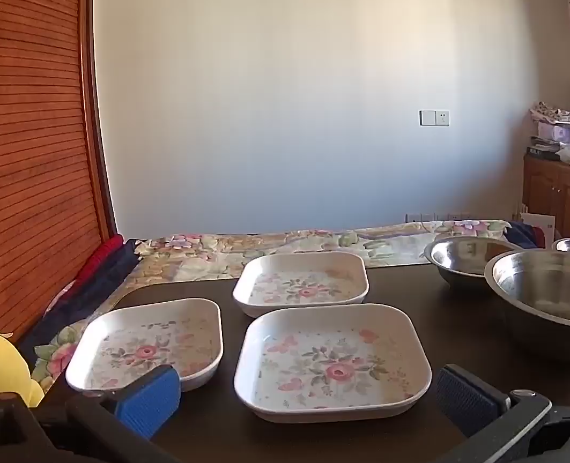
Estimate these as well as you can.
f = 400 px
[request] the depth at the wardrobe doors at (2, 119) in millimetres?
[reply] The wardrobe doors at (2, 119) is at a depth of 778 mm.
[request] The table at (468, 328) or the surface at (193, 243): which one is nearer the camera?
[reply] Comparing the table at (468, 328) and the surface at (193, 243), the smaller distance from the camera belongs to the table at (468, 328).
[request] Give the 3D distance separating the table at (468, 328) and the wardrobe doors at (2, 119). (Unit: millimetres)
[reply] In the real scene, the table at (468, 328) and the wardrobe doors at (2, 119) are separated by 1051 mm, point to point.
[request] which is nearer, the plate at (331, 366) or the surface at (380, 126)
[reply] Comparing how far the plate at (331, 366) and the surface at (380, 126) are from the camera, the nearer is the plate at (331, 366).
